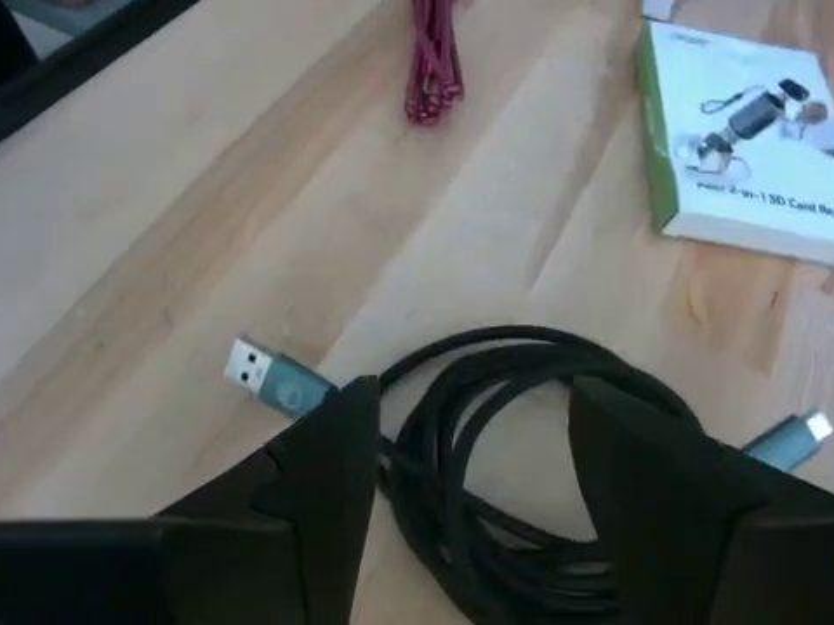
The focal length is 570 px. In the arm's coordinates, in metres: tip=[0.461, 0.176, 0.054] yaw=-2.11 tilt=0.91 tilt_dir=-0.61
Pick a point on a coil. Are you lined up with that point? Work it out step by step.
Coil: pixel (506, 433)
Going straight down, the gripper lands at: (455, 472)
Offset right in the picture ~ 0.018 m
Offset up in the picture ~ 0.017 m
Picture right, in the arm's axes = (cos(yaw), sin(yaw)) = (cos(-2.11), sin(-2.11)) = (-0.513, -0.858)
Picture up, in the arm's axes = (-sin(yaw), cos(yaw)) = (0.858, -0.513)
Move = offset right * picture right + offset up * picture up = 0.018 * (-0.513, -0.858) + 0.017 * (0.858, -0.513) = (0.005, -0.024) m
Target = tip + move = (0.461, 0.176) + (0.005, -0.024) = (0.466, 0.152) m
Length of the move = sqrt(0.005**2 + (-0.024)**2) = 0.025 m
Lined up (within 0.02 m)? 0.025 >= 0.02, so no
